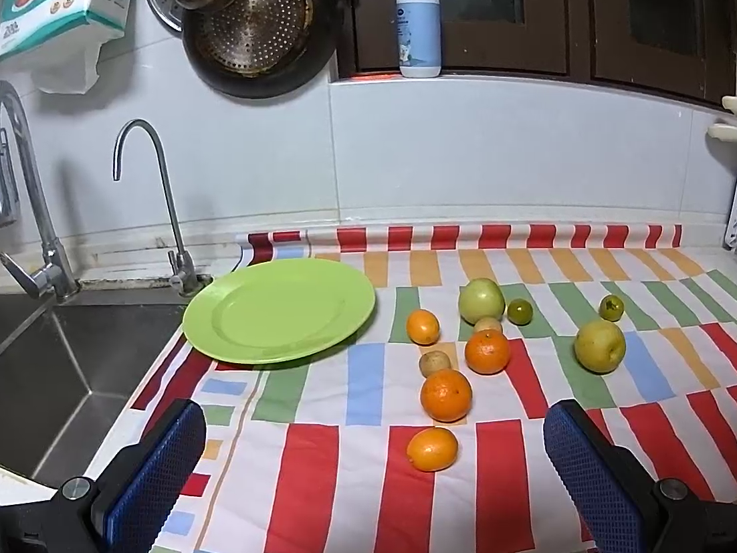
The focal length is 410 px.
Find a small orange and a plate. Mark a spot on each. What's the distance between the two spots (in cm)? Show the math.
Small orange: at (433, 448), depth ~ 26.3 cm
Plate: at (280, 309), depth ~ 46.8 cm
Difference in the image plane ~ 17.1 cm
Depth difference = 46.8 - 26.3 = 20.5 cm
Distance = sqrt(difference in the image plane**2 + depth difference**2) = sqrt(17.1**2 + 20.5**2) = 26.7 cm
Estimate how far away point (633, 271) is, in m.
0.512
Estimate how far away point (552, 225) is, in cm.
57.5
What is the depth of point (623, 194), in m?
0.569
